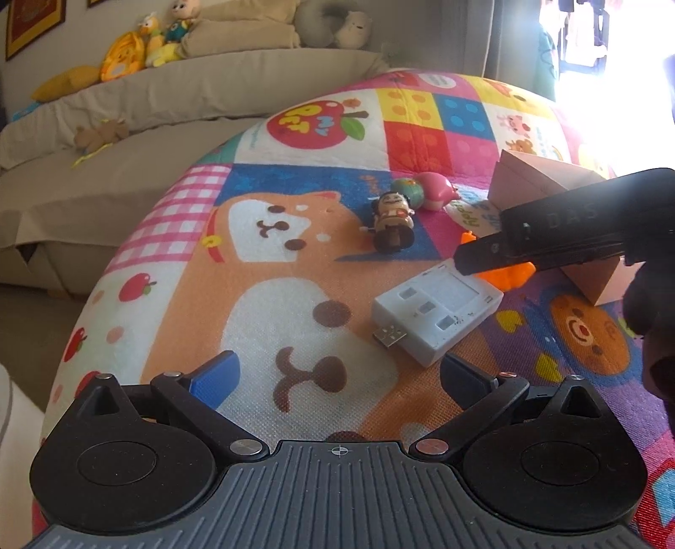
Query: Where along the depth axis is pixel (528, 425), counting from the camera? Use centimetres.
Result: Roughly 6 centimetres
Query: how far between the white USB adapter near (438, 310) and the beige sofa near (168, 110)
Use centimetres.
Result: Roughly 129 centimetres
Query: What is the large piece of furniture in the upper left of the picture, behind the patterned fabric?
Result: It is a sofa with a beige cover.
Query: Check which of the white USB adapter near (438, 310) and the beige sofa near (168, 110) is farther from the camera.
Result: The beige sofa
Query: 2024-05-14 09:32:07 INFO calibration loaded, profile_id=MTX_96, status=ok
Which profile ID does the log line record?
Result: MTX_96
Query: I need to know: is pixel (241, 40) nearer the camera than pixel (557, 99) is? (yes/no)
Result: Yes
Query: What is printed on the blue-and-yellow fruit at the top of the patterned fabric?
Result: The fruit is red, with colourful lettering.
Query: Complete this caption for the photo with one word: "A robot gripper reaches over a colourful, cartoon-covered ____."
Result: Mat
